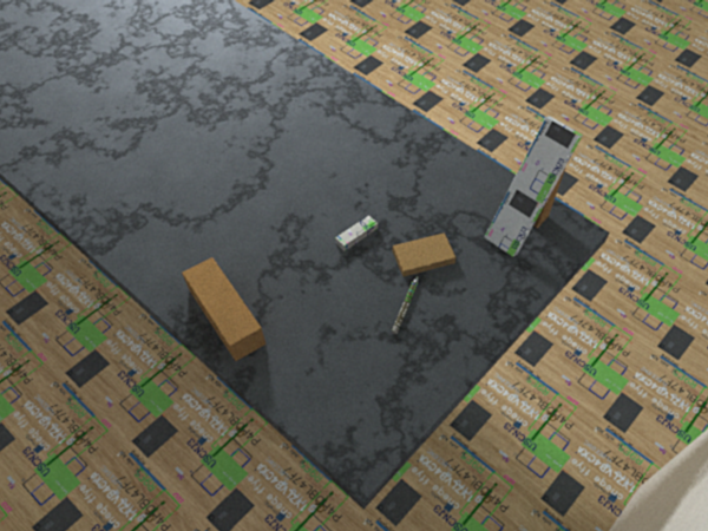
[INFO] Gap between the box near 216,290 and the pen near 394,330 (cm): 19.3
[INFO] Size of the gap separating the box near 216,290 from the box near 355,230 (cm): 19.2
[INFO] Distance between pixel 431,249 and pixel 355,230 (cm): 13.1
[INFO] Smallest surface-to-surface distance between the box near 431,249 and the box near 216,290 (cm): 24.7
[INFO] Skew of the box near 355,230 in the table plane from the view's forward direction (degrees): 52
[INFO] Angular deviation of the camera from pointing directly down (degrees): 36
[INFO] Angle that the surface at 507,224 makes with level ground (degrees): 60
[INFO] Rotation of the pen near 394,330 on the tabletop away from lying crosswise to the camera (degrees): 68
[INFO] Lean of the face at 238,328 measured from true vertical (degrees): 90
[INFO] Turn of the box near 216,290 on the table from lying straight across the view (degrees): 57
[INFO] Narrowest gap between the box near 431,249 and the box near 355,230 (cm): 5.3
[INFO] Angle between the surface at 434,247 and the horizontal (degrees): 0
